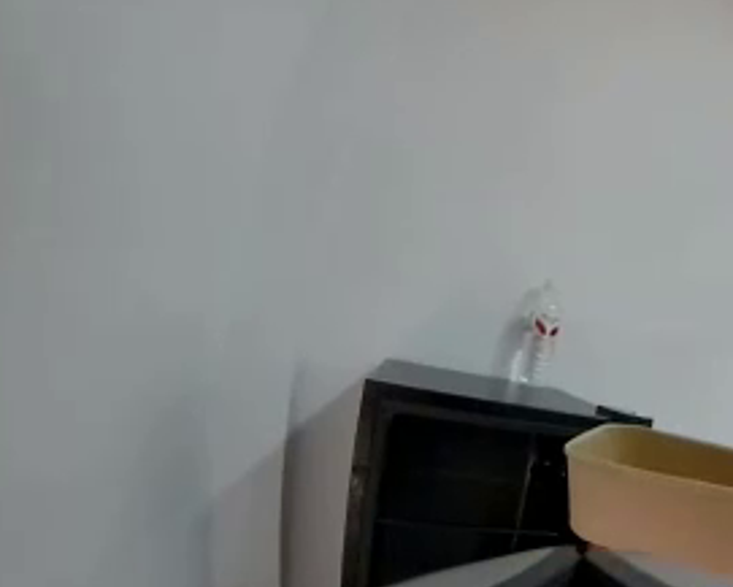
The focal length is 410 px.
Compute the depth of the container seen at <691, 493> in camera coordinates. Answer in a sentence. It's 12.2 cm away.
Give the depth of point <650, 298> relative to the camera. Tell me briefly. Close to 78.3 cm.
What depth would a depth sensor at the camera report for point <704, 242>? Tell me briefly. About 76.7 cm from the camera.
